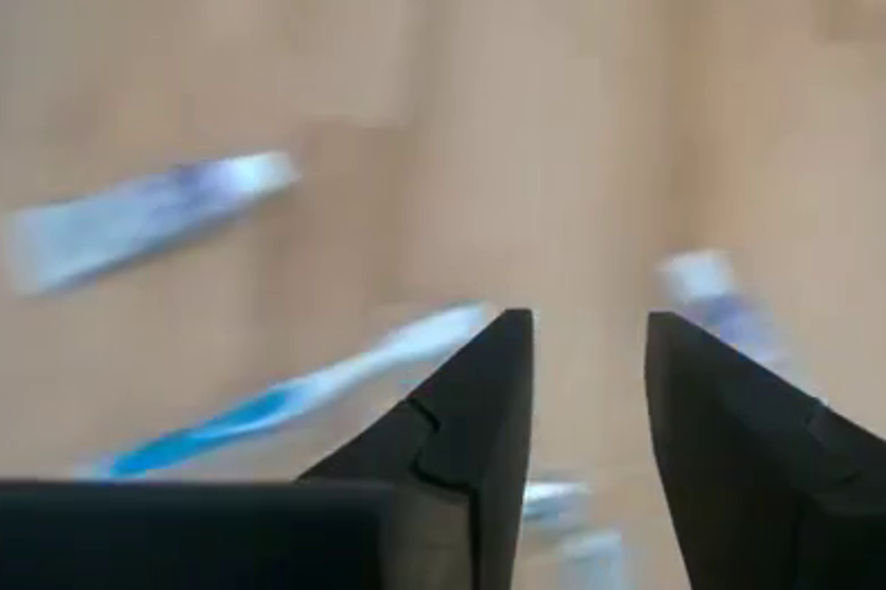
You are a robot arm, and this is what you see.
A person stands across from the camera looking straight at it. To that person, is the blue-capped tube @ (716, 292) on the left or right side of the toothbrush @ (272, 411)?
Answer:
Left.
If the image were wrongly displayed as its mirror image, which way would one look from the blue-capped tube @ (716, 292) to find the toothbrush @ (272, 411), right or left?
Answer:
Right.
